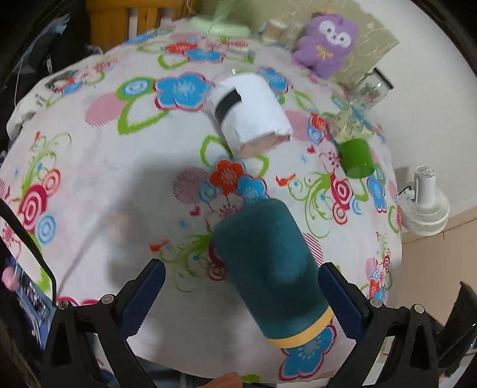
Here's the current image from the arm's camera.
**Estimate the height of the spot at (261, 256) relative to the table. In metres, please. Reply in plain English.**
The spot at (261, 256) is 0.049 meters above the table.

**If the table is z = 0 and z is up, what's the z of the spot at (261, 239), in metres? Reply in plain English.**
The spot at (261, 239) is 0.050 meters above the table.

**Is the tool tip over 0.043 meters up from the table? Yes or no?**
No

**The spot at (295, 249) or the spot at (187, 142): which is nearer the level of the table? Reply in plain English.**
The one that's lower is the spot at (187, 142).

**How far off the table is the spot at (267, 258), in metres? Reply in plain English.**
The spot at (267, 258) is 0.050 meters above the table.

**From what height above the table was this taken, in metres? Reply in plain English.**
The lens's height over the table is 0.157 meters.

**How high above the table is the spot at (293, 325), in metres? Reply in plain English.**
The spot at (293, 325) is 0.054 meters above the table.

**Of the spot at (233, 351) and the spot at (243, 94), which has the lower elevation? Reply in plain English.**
Of the spot at (233, 351) and the spot at (243, 94), the spot at (233, 351) is lower.

